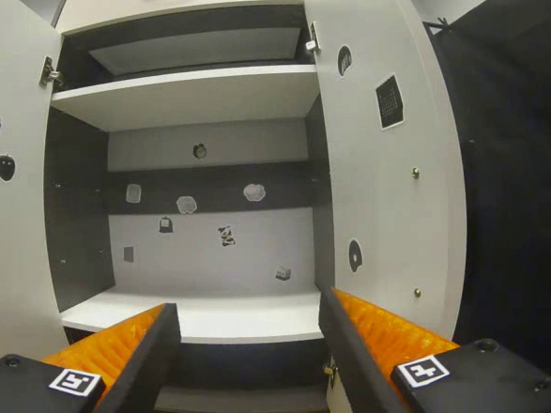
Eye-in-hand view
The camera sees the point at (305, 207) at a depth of 29.6 inches.
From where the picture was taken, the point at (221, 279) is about 29.1 inches away.
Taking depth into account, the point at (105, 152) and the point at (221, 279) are 18.7 inches apart.
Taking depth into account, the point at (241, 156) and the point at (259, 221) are 7.5 inches apart.
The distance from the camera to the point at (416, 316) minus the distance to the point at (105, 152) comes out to -17.4 inches.
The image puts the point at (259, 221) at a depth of 29.3 inches.
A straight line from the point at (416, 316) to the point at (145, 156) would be 27.8 inches long.
